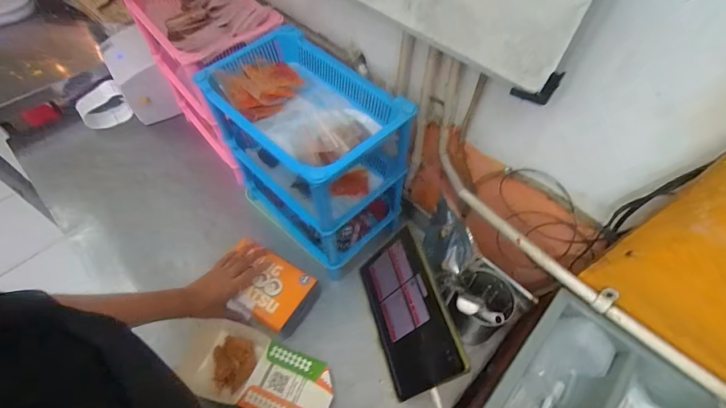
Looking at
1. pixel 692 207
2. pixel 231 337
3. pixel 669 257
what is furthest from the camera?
pixel 231 337

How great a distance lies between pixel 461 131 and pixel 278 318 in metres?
0.454

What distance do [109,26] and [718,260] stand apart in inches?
52.65

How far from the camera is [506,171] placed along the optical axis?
617 millimetres

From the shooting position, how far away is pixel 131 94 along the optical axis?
92.7 centimetres

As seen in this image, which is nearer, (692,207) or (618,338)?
(692,207)

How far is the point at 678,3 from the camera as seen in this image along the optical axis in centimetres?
35.1

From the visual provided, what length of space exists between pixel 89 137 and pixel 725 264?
4.274 ft

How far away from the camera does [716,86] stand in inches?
14.95

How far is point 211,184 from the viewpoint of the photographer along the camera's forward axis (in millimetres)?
866

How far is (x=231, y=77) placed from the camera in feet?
1.906

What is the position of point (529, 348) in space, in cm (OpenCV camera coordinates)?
(25.6, 22.2, 56.1)

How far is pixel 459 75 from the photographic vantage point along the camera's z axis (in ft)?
1.794

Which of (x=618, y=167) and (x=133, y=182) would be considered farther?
(x=133, y=182)

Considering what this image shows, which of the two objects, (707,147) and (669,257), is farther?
(669,257)

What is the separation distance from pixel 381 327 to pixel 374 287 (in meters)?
0.073

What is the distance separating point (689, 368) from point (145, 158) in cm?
115.3

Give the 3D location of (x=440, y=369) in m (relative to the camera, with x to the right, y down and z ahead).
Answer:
(0.116, 0.249, 0.549)

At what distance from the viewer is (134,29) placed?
0.980 m

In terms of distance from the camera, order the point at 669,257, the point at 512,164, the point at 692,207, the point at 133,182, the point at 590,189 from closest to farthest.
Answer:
the point at 692,207, the point at 669,257, the point at 590,189, the point at 512,164, the point at 133,182

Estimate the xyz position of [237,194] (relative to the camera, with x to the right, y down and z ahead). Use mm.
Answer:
(-289, -22, 844)

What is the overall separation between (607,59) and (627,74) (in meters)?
0.029

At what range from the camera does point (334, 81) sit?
0.627 metres
